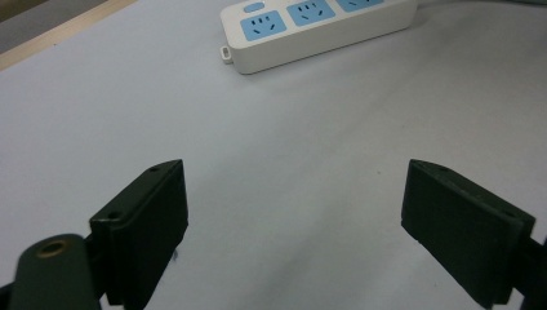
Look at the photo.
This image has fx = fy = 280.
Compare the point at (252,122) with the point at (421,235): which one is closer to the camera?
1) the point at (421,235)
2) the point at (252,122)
1
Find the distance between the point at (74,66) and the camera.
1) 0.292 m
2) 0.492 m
1
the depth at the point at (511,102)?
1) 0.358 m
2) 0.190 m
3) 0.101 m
2
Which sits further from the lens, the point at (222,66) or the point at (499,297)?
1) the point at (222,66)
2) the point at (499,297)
1
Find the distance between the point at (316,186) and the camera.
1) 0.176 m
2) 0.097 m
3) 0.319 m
1
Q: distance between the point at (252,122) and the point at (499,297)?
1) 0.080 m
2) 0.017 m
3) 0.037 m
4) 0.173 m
4
